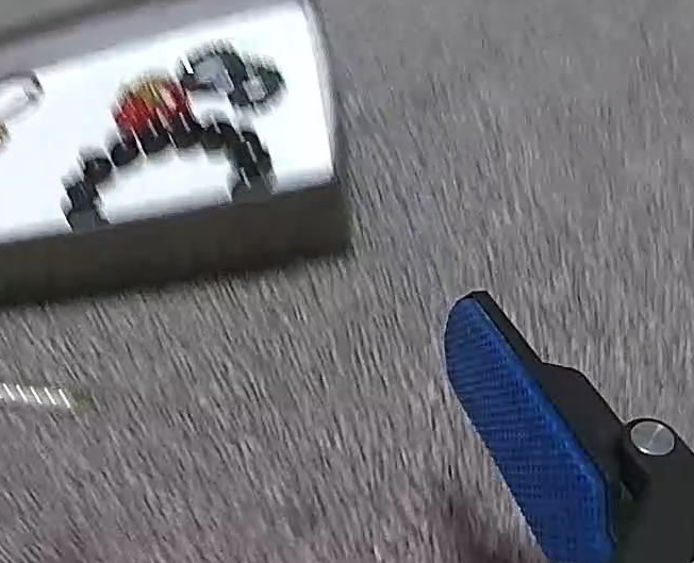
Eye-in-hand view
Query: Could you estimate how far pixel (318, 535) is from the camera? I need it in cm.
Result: 16.2 cm.
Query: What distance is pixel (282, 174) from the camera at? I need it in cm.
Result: 25.9 cm.
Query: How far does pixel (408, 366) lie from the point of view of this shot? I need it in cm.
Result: 19.3 cm.
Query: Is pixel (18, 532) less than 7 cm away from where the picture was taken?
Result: No.
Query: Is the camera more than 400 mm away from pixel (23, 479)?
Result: No.
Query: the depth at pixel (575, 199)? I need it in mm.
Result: 223 mm.
